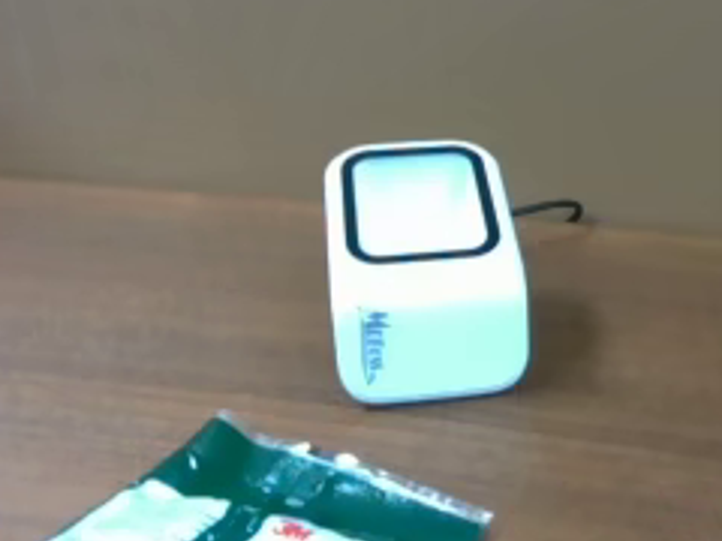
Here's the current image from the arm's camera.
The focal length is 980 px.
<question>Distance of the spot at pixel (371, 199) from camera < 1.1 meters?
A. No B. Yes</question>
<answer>B</answer>
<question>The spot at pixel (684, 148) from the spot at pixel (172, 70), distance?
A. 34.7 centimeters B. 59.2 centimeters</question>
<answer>A</answer>
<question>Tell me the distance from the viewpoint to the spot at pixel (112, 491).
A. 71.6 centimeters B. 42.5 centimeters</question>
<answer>B</answer>
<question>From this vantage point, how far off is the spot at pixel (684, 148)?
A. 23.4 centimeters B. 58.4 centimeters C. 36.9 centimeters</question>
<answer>B</answer>
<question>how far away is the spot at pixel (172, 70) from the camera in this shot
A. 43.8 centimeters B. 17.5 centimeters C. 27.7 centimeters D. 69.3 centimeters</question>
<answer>D</answer>
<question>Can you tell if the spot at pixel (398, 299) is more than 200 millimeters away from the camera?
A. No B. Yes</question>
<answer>B</answer>
